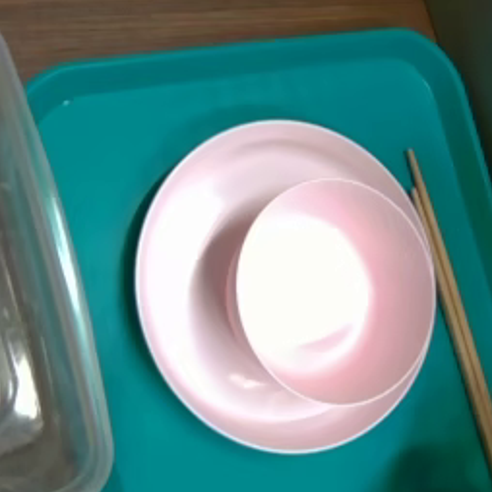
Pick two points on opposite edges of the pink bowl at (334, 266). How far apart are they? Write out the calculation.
Actual size ~ 12.2 cm
Edge pixels: (336, 181), (336, 403)
Apparent size = 403 - 181 = 222 px
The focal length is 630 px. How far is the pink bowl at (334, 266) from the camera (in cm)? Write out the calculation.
Distance = focal length * actual size / apparent size = 630 * 12.2 / 222 = 34.6 cm
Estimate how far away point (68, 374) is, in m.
0.238
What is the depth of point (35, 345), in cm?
30.6
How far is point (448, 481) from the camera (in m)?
0.401
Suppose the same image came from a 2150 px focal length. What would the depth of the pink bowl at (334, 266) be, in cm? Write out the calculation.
Distance = focal length * actual size / apparent size = 2150 * 12.2 / 222 = 118.2 cm
